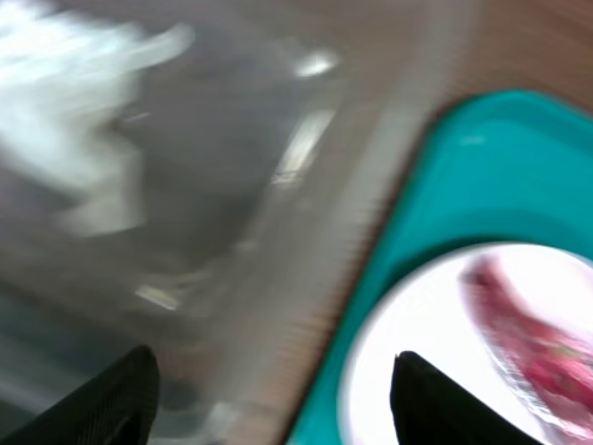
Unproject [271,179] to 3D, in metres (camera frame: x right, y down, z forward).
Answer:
(-0.014, -0.024, 0.229)

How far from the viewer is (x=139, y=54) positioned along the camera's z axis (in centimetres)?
20.7

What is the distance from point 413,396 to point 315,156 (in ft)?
0.540

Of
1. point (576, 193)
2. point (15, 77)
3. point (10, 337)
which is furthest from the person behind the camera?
point (576, 193)

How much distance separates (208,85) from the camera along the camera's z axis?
0.215 meters

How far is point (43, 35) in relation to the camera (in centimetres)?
19.9

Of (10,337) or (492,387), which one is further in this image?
(492,387)

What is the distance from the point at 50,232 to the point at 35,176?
0.031 metres

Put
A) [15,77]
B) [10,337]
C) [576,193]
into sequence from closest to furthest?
[15,77]
[10,337]
[576,193]

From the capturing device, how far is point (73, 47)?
0.202m

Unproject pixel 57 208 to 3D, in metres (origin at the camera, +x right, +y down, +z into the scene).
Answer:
(-0.131, -0.008, 0.215)

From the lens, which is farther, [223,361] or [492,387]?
[492,387]

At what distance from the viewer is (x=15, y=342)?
0.732 ft

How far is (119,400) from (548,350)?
262mm

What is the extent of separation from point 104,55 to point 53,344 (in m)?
0.163

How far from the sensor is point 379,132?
0.767ft

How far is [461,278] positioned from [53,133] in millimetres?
242

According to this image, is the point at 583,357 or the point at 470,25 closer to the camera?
the point at 470,25

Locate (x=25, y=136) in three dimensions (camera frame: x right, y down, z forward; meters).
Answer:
(-0.142, -0.045, 0.205)

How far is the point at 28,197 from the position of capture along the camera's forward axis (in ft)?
0.694

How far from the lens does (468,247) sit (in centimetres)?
25.0

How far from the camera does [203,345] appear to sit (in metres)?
0.240

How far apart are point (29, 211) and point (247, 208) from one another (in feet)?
0.388
